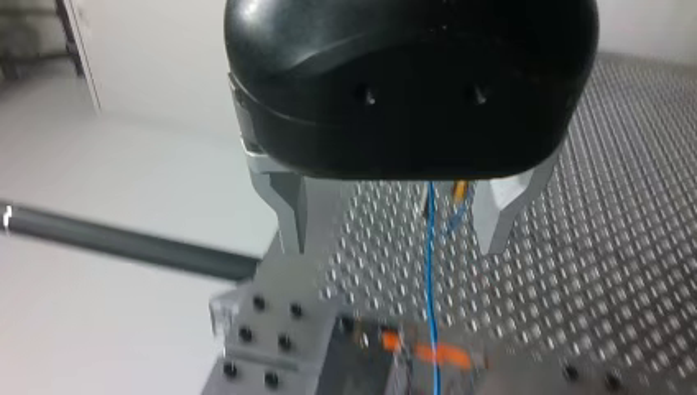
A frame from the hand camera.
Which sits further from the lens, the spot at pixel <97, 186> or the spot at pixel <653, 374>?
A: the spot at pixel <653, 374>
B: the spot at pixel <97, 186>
B

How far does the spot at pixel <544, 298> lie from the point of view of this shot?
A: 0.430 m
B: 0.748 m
A

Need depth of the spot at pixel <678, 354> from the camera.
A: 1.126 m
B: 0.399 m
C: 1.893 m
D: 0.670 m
B

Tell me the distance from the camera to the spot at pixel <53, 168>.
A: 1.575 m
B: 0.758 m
A

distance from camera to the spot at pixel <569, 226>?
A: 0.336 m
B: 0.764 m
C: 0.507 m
C

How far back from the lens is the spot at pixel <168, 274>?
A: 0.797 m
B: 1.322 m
B

